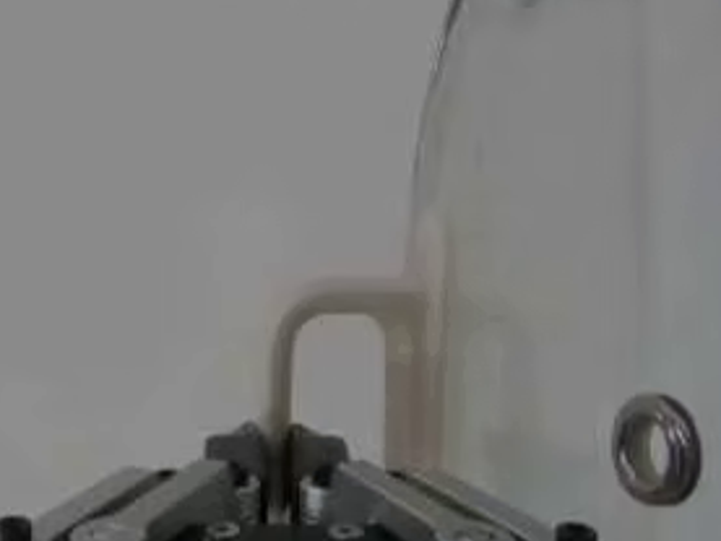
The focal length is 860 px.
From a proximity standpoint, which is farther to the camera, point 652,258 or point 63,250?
point 652,258

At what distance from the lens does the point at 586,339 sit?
578 millimetres

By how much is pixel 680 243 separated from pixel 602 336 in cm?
7.7

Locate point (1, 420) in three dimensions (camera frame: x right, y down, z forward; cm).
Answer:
(-23.3, 9.8, 52.9)

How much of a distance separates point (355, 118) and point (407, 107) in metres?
0.03

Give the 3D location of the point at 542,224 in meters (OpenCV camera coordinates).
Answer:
(0.113, -0.030, 0.573)

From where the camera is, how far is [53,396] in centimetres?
53.3

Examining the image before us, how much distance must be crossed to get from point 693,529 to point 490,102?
285mm

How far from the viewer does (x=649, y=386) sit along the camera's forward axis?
0.58m

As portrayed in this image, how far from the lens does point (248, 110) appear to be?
1.779ft

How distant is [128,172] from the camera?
21.00 inches

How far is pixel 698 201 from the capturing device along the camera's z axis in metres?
0.52

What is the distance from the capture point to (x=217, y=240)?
1.784ft

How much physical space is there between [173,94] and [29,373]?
202mm

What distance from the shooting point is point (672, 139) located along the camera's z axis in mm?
542

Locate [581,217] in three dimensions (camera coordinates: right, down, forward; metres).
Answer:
(0.138, -0.035, 0.574)

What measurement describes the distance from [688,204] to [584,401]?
0.14 meters

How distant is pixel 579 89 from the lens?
56.9 cm

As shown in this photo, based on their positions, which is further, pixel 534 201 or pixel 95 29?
pixel 534 201

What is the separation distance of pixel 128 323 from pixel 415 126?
223mm
